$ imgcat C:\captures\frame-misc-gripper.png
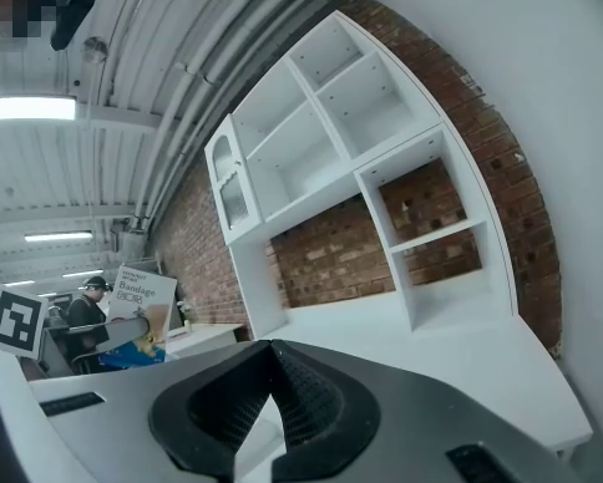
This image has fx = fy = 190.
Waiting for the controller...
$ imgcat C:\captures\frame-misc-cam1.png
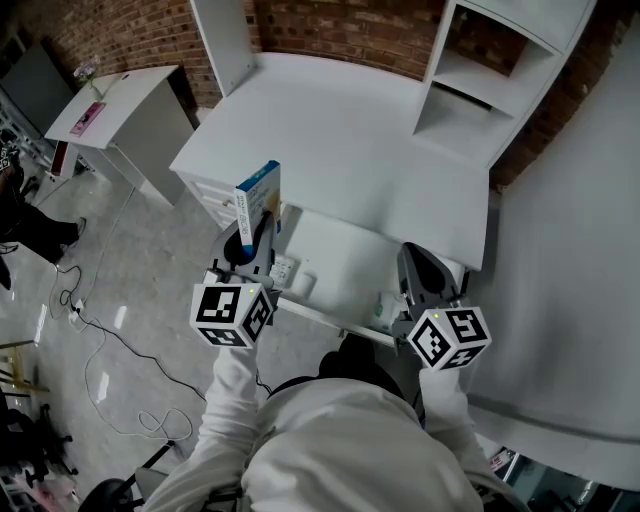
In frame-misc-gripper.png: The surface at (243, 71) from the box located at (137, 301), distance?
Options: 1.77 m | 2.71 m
1.77 m
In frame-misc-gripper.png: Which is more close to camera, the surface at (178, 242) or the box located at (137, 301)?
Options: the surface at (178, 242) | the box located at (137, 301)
the box located at (137, 301)
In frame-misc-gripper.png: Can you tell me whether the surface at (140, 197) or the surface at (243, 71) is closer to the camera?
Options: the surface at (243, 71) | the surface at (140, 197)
the surface at (243, 71)
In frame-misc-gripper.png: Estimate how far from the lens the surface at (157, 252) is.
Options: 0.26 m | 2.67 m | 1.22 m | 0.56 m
2.67 m
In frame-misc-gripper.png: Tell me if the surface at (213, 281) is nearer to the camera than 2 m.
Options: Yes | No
Yes
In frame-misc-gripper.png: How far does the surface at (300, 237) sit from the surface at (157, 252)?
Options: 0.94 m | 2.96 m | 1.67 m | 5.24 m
2.96 m
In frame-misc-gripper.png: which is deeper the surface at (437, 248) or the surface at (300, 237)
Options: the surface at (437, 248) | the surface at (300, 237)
the surface at (300, 237)
